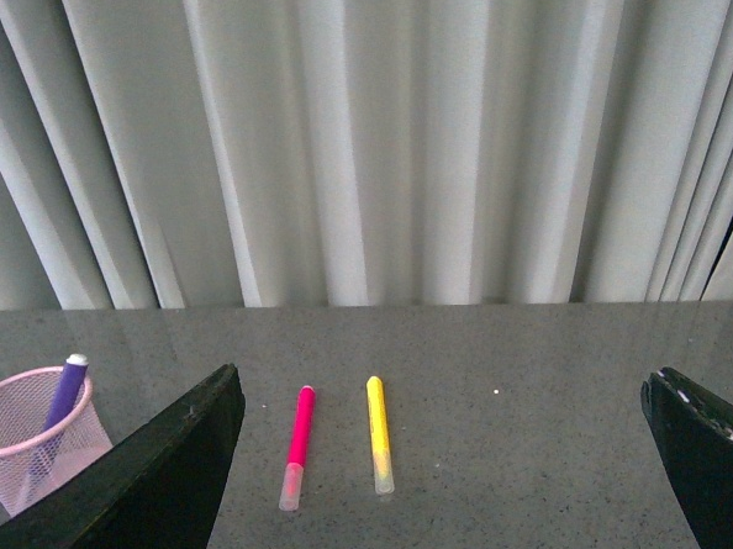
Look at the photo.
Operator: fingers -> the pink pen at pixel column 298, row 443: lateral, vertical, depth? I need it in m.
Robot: Left by 0.097 meters, then down by 0.289 meters, then forward by 0.231 meters
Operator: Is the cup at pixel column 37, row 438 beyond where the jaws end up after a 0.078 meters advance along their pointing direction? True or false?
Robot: True
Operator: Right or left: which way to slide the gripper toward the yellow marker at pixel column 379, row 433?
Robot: Left
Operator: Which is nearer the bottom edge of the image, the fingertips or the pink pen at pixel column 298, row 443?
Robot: The pink pen at pixel column 298, row 443
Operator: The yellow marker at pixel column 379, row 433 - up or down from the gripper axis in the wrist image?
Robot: Down
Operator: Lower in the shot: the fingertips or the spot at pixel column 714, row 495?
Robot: The spot at pixel column 714, row 495
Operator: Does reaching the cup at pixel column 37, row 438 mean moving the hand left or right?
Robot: Left
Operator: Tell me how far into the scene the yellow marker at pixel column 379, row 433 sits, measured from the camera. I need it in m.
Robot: Around 0.455 meters
